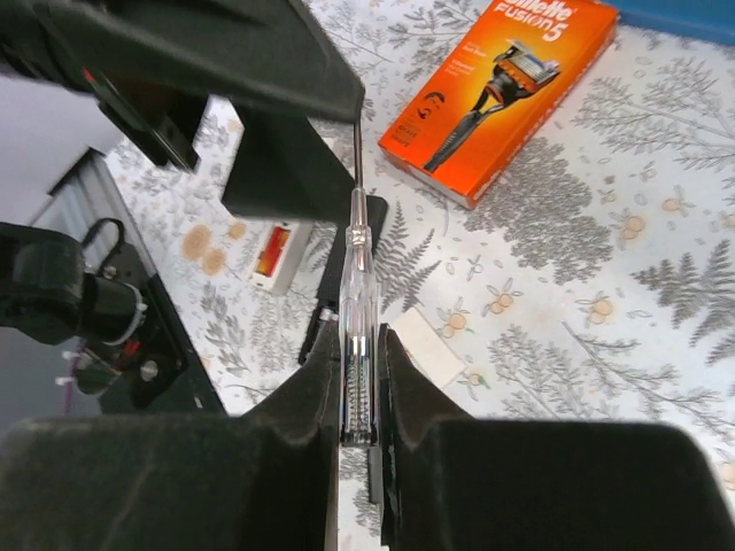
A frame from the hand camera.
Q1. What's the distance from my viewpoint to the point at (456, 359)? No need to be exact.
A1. 312 millimetres.

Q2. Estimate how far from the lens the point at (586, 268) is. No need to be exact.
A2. 295 millimetres.

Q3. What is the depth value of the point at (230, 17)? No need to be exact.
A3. 128 millimetres.

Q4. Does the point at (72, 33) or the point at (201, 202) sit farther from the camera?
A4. The point at (201, 202).

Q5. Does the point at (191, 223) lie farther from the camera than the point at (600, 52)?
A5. Yes.

